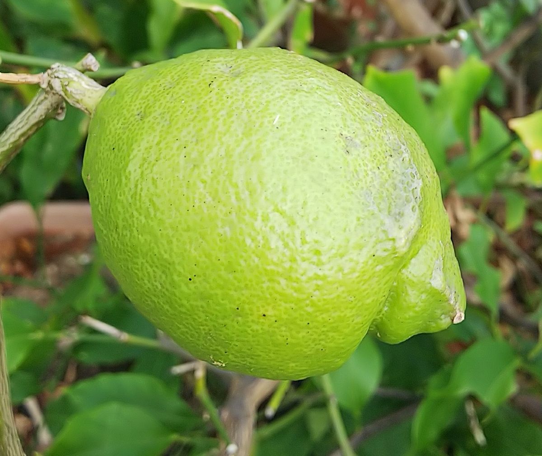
Comparing the thin twig at <120, 333> with the spot at pixel <221, 211>, the object at greater depth is the thin twig at <120, 333>.
The spot at pixel <36, 159> has a depth from the camera of 30.7 centimetres.
From where the picture was taken, the blurred leaf at <124, 395> is about 27.7 centimetres away.
Of the spot at pixel <350, 388> and the green lemon at <267, 211>, the one nearer the lens is the green lemon at <267, 211>.
The spot at pixel <103, 214> has a depth from the camera of 18.1 centimetres.
The segment joining the thin twig at <120, 333> and the blurred leaf at <124, 395> has a length of 3.8 centimetres.
